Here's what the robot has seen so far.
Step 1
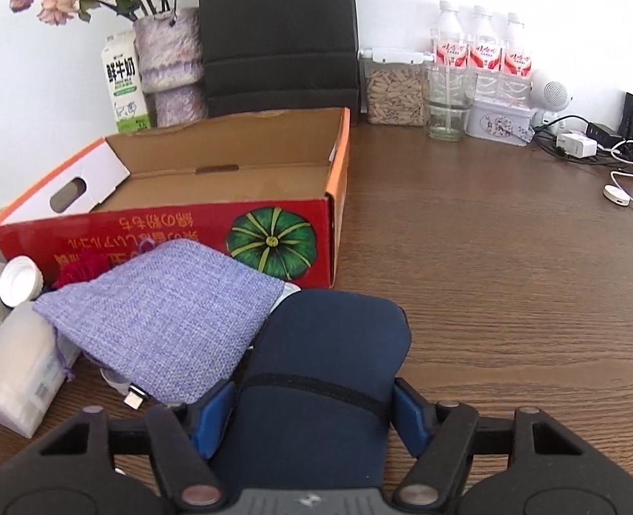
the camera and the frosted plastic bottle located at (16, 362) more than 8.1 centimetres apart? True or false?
True.
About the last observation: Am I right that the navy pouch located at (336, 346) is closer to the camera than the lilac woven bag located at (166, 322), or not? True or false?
True.
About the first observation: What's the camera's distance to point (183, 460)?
6.3 centimetres.
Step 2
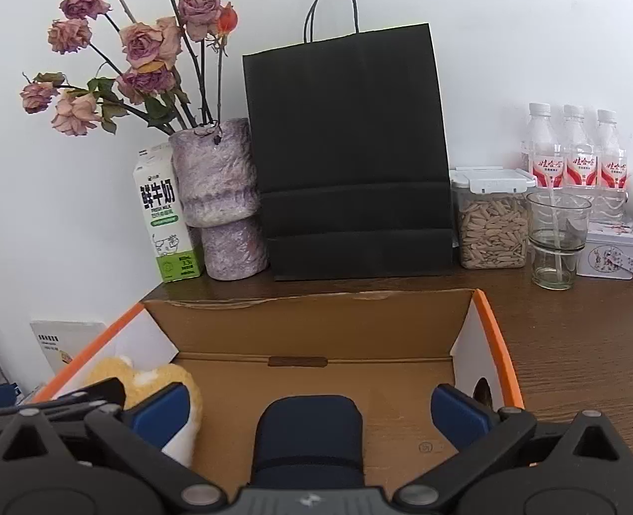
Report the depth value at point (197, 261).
61.4 centimetres.
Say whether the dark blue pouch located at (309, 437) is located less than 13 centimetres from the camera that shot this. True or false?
False.
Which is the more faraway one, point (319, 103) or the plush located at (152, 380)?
Point (319, 103).
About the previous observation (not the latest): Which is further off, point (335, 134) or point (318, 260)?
Point (335, 134).
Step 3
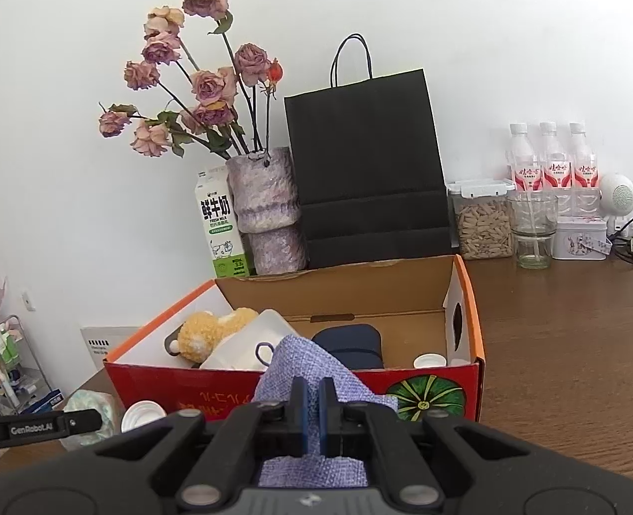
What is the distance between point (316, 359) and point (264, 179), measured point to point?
56.1 centimetres.
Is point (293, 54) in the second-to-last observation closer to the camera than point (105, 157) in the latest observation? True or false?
True.
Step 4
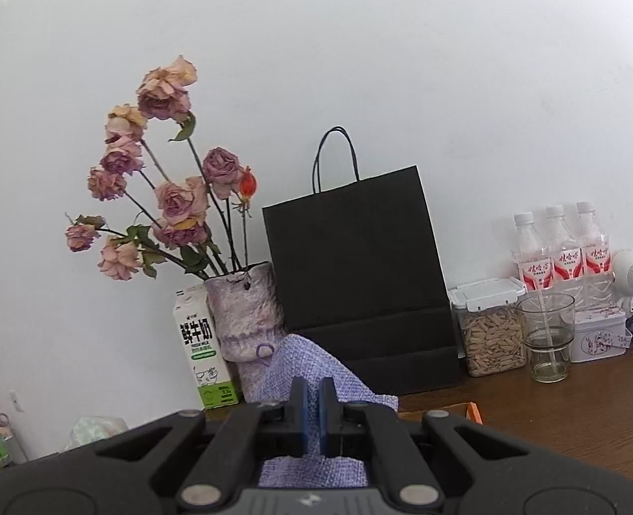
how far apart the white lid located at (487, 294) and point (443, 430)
48.4 centimetres.
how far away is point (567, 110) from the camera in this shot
51.6 centimetres.
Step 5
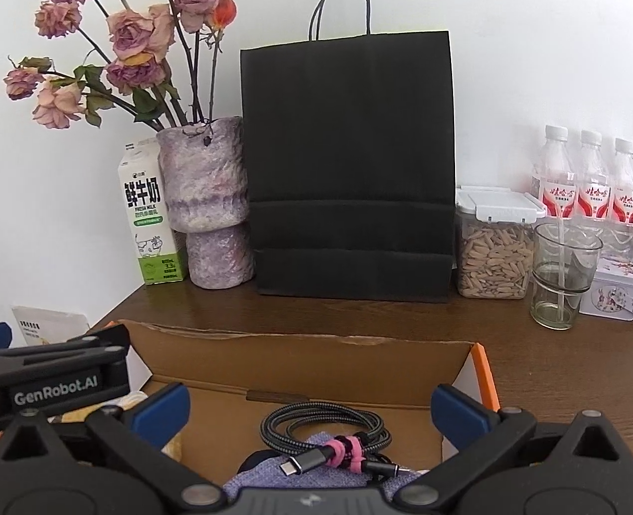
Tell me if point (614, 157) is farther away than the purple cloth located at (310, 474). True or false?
True.
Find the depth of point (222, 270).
53.0 centimetres.
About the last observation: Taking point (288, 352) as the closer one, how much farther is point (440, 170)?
9.8 centimetres.
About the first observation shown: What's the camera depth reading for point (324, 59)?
52.7 centimetres.
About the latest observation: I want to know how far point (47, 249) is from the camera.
76.6 centimetres.
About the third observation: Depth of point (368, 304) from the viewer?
46.1 centimetres.
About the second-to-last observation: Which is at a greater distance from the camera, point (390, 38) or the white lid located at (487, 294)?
Point (390, 38).
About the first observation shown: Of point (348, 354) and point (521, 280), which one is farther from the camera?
Point (521, 280).
